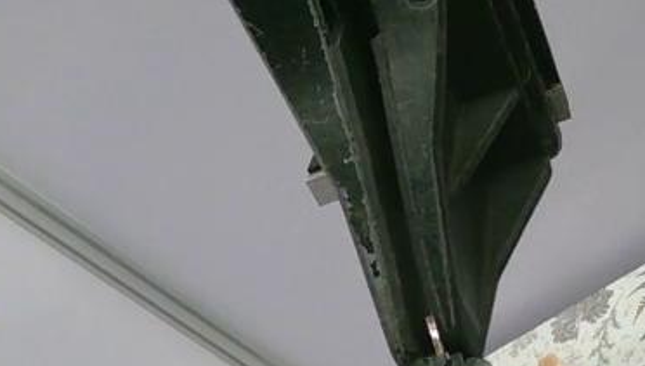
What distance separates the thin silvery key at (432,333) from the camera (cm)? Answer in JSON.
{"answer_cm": 14.6}
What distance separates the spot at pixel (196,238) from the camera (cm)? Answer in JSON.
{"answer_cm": 93.7}
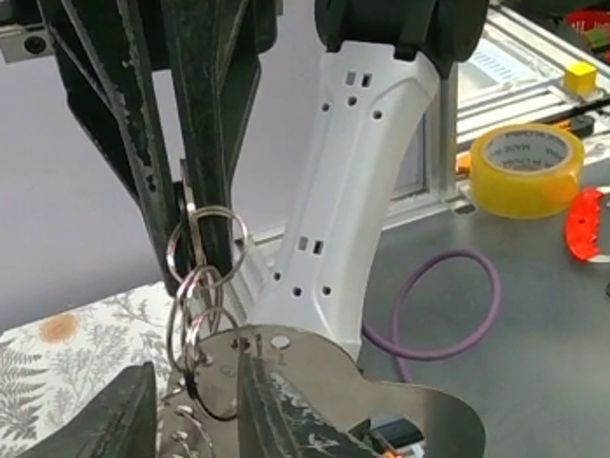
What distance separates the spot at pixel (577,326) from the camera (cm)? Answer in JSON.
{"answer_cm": 65.8}
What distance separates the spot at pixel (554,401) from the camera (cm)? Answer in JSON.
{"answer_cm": 59.7}
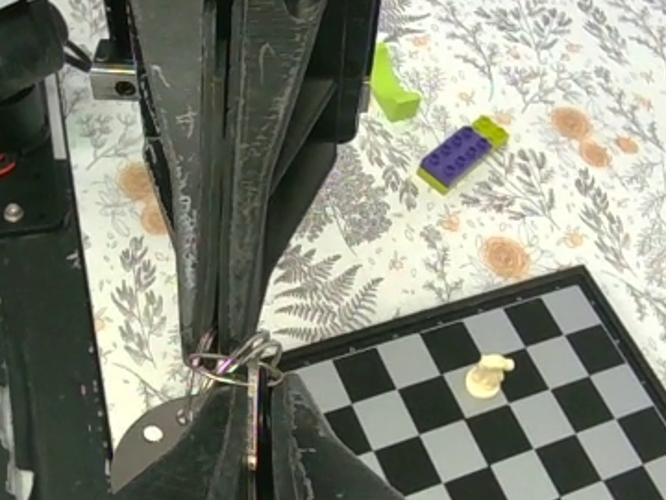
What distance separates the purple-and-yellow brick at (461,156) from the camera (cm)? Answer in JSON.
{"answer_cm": 70.1}
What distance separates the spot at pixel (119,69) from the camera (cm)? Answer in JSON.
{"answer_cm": 21.9}
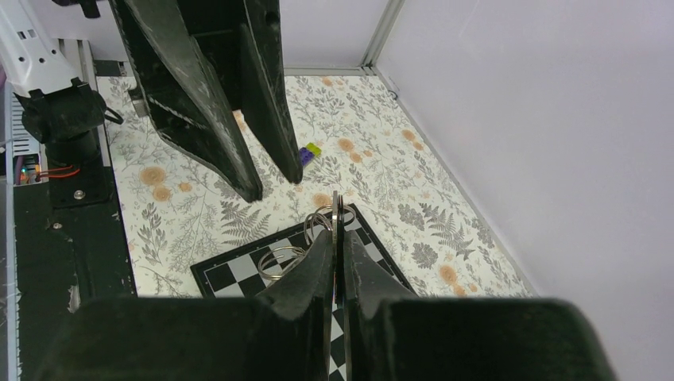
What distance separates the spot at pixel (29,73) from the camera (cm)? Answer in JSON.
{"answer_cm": 41.1}
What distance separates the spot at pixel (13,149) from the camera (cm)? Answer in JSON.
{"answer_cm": 52.4}
